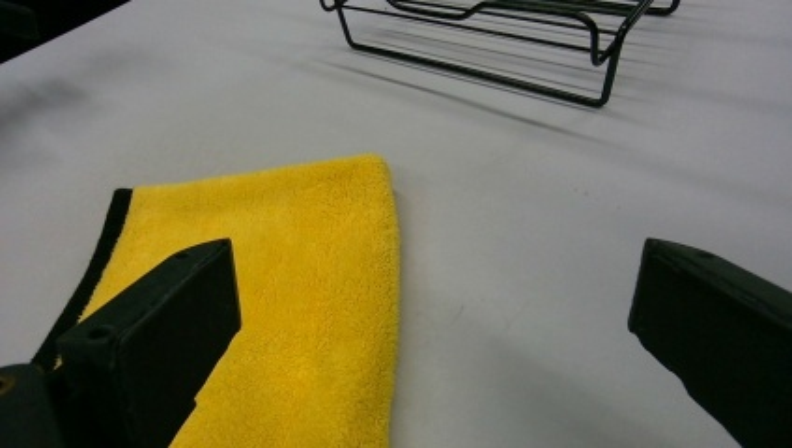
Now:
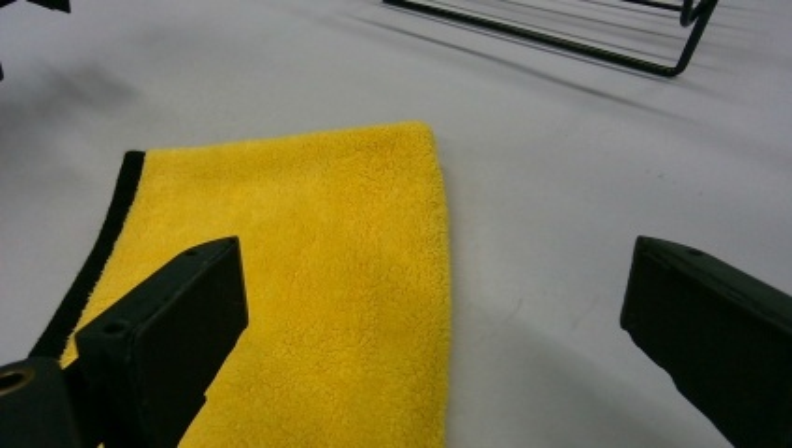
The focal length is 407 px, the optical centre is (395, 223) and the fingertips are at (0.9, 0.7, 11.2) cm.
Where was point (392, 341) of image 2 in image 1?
[343, 344]
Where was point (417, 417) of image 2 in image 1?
[361, 407]
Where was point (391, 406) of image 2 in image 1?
[339, 398]
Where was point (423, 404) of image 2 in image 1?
[367, 396]
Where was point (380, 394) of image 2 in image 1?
[330, 389]
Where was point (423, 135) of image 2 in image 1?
[376, 165]
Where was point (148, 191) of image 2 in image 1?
[134, 224]
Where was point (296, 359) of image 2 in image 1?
[260, 364]
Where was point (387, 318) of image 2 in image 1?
[340, 325]
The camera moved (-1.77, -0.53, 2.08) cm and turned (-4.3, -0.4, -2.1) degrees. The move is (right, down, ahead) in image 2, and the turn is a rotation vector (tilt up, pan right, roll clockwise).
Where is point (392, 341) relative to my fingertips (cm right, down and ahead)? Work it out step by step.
In image 1: (343, 344)
Lens distortion: small
With the camera's turn undone = (343, 344) rotated by (4.3, 0.4, 2.1) degrees = (343, 309)
Shift in x = 343 − 392 = -49 px
Pixels from centre = 343 − 395 = -52 px
Depth = (focal length × move right − pixels from centre × move ahead) ÷ shift = (407 × (-1.77) − (-52) × 2.08) ÷ (-49) = (-720.39 − (-108.16)) ÷ (-49) = -612.23 ÷ (-49) = 12.5 cm
Right of the camera = (x − centre x) × depth ÷ focal length = (392 − 395) × 12.5 ÷ 407 = -0.1 cm
Down from the camera = (y − centre y) × depth ÷ focal length = (341 − 223) × 12.5 ÷ 407 = 3.6 cm
From the fingertips = (right, down, depth) − fingertips = (-0.1, 3.6, 12.5) − (0.9, 0.7, 11.2) = (-1.0, 2.9, 1.3) cm
Between the fingers? no
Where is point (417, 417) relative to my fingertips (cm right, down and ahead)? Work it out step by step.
In image 1: (361, 407)
Lens distortion: small
With the camera's turn undone = (361, 407) rotated by (4.3, 0.4, 2.1) degrees = (359, 370)
Shift in x = 359 − 417 = -58 px
Pixels from centre = 359 − 395 = -36 px
Depth = (focal length × move right − pixels from centre × move ahead) ÷ shift = (407 × (-1.77) − (-36) × 2.08) ÷ (-58) = (-720.39 − (-74.88)) ÷ (-58) = -645.51 ÷ (-58) = 11.1 cm
Right of the camera = (x − centre x) × depth ÷ focal length = (417 − 395) × 11.1 ÷ 407 = 0.6 cm
Down from the camera = (y − centre y) × depth ÷ focal length = (417 − 223) × 11.1 ÷ 407 = 5.3 cm
From the fingertips = (right, down, depth) − fingertips = (0.6, 5.3, 11.1) − (0.9, 0.7, 11.2) = (-0.3, 4.6, -0.1) cm
Between the fingers? no
